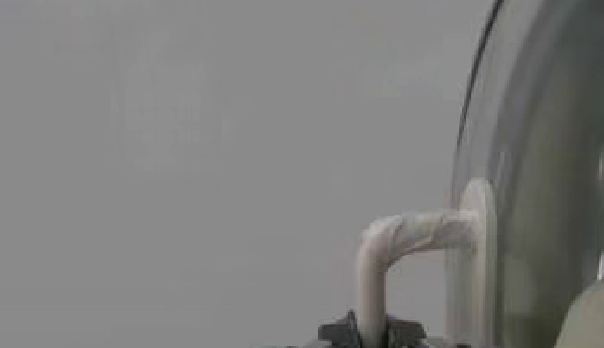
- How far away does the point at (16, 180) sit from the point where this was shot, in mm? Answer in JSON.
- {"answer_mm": 533}
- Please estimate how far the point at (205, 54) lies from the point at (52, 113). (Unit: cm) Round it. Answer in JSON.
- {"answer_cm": 15}
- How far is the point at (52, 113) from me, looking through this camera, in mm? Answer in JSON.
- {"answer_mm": 542}
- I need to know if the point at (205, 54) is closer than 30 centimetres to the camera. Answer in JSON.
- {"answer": false}
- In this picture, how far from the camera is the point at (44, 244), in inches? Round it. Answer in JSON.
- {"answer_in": 21}
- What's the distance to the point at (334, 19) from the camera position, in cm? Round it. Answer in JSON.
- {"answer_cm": 56}
